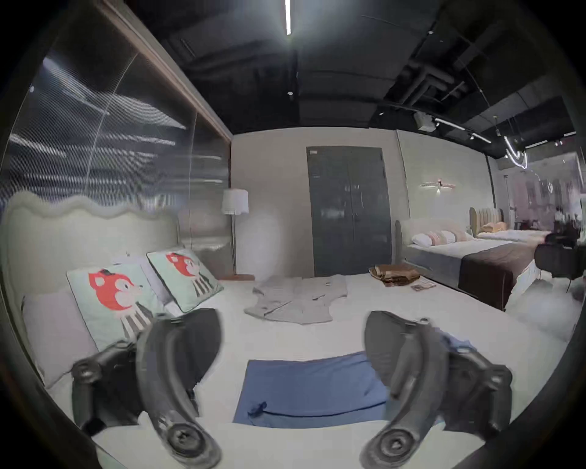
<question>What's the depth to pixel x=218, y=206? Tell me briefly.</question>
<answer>Maybe 2.43 m.</answer>
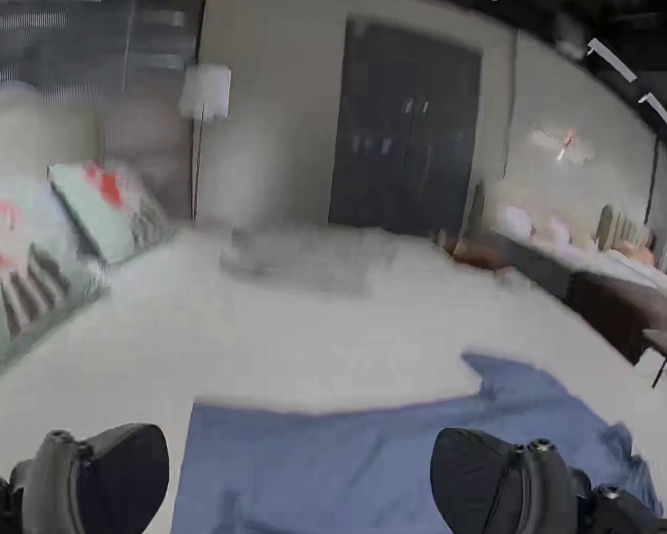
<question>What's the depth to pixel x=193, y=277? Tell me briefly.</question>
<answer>Maybe 0.74 m.</answer>
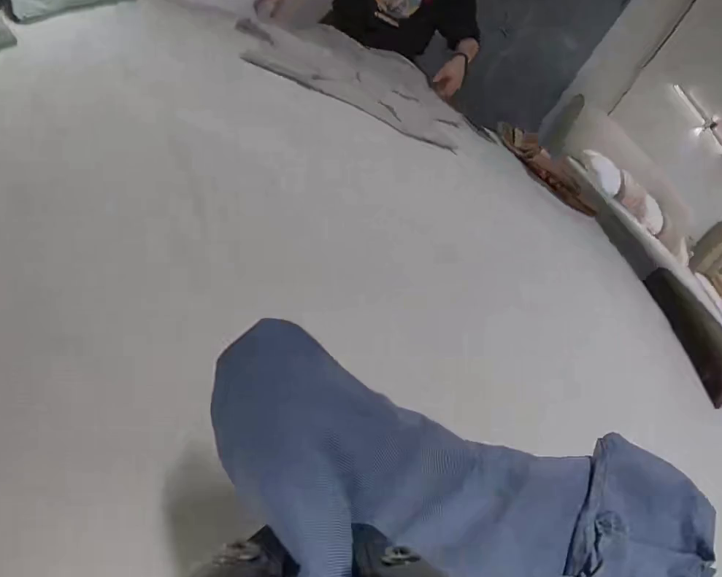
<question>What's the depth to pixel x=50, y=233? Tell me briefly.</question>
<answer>Maybe 0.21 m.</answer>
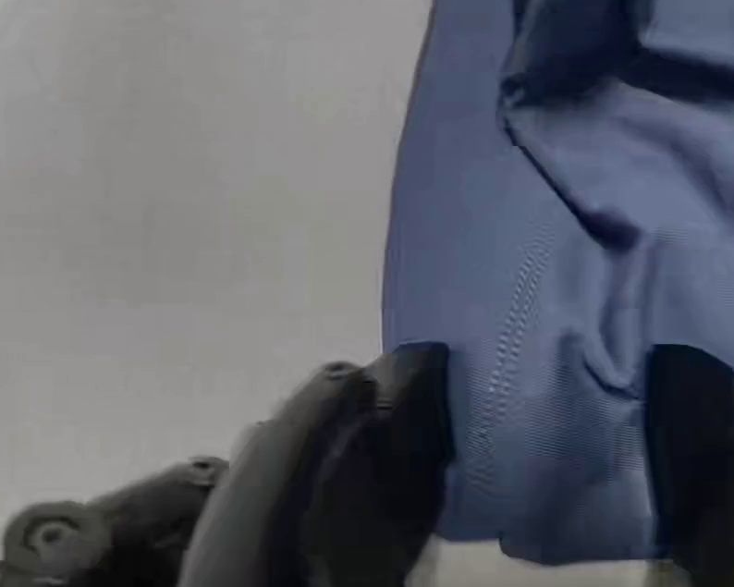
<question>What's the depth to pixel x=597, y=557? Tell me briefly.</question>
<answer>Maybe 0.12 m.</answer>
